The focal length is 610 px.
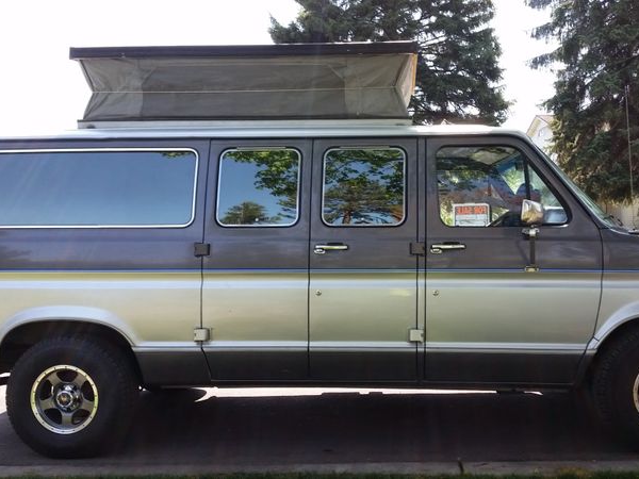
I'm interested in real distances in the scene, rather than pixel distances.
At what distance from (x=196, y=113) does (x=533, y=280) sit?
269 centimetres

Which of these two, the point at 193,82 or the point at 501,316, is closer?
the point at 501,316

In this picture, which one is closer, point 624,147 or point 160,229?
point 160,229

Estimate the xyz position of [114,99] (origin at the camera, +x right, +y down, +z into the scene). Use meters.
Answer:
(-1.52, -1.04, 4.65)

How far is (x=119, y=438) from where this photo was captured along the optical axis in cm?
430

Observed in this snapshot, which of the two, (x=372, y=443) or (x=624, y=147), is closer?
(x=372, y=443)

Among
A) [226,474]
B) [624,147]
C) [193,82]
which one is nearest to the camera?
[226,474]

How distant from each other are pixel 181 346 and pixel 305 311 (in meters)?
0.87

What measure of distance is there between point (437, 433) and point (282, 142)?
2.47 metres

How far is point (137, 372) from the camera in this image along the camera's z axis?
438 centimetres

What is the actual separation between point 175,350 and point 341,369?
1.12 meters

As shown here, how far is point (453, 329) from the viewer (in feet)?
13.1

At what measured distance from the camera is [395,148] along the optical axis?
4.20m

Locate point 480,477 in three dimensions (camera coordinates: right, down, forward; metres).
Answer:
(0.98, 1.44, 3.66)

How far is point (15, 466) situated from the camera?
13.8 ft

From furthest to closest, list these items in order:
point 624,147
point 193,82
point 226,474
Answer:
1. point 624,147
2. point 193,82
3. point 226,474

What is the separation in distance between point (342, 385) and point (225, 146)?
1.85m

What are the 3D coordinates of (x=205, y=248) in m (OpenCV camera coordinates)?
(-0.76, 0.06, 4.13)

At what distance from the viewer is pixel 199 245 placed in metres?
4.13

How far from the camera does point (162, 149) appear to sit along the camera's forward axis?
4.35 meters

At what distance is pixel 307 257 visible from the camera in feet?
13.4

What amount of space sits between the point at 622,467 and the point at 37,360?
388 cm

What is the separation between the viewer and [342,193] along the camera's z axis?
4182mm
